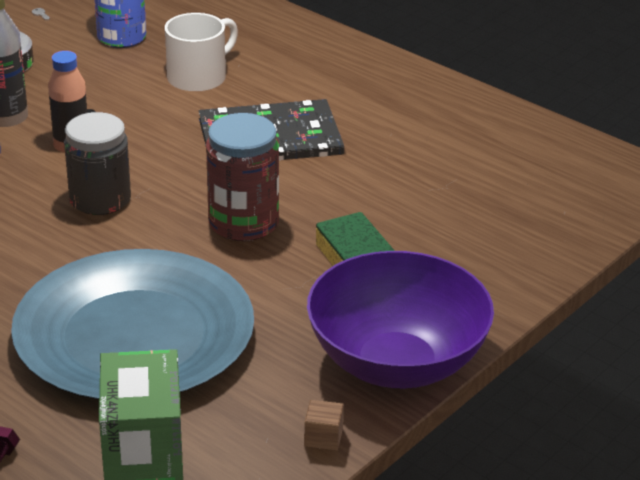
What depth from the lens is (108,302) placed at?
1.803 m

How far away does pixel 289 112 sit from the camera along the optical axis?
2.124 meters

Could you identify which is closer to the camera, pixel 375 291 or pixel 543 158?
pixel 375 291

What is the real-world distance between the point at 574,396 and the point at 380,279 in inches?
47.85

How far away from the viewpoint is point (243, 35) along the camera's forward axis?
2322mm

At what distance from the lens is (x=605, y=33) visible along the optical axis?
13.213 ft

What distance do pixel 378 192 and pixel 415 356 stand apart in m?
0.323

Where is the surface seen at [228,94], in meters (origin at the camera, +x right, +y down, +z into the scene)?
(-0.124, -0.198, 2.186)

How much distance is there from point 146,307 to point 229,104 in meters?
0.455

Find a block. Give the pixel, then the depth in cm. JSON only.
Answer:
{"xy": [323, 425], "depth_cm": 160.1}

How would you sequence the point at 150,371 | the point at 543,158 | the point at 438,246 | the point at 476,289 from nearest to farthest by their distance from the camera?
the point at 150,371, the point at 476,289, the point at 438,246, the point at 543,158

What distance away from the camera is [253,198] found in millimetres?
1869

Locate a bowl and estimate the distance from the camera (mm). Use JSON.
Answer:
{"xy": [399, 317], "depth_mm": 1779}

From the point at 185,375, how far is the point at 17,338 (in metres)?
0.189

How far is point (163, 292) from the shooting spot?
5.969 ft

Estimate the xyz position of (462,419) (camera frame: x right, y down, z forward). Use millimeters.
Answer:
(252, 318, 2852)

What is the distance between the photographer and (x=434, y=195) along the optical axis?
1995mm

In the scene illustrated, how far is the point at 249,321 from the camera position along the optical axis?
1753mm

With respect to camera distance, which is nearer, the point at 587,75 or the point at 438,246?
the point at 438,246
